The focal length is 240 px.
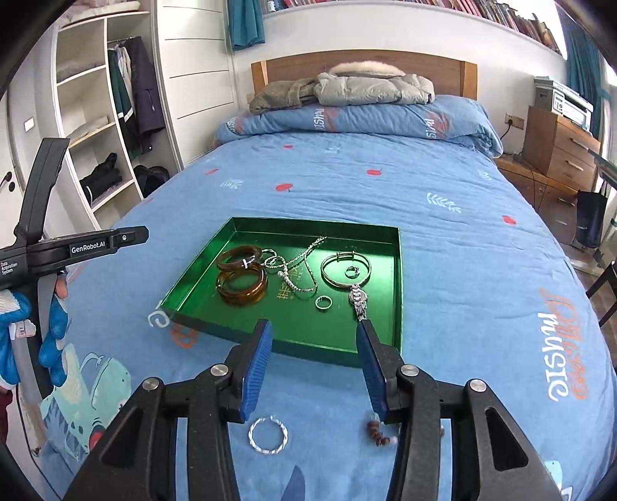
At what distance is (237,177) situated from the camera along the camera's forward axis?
0.67 meters

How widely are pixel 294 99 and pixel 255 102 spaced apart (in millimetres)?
224

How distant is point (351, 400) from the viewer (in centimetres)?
20.3

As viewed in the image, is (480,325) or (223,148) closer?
(480,325)

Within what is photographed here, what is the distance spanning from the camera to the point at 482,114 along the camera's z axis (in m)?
0.84

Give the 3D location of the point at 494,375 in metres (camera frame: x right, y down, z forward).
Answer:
(0.206, 0.129, 0.191)

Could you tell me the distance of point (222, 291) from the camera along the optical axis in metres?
0.31

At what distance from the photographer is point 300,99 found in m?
1.02

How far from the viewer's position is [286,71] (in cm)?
126.1

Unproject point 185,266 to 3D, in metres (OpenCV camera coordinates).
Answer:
(-0.227, 0.006, 0.377)

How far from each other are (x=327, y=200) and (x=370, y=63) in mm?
1066

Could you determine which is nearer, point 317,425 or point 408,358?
point 317,425

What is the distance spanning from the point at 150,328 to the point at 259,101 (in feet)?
4.04

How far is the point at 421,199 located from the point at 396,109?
0.74 m

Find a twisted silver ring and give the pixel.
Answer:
[268,435]

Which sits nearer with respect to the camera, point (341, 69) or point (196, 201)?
point (196, 201)

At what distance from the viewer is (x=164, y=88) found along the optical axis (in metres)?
0.90

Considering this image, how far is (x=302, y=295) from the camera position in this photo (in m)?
0.31
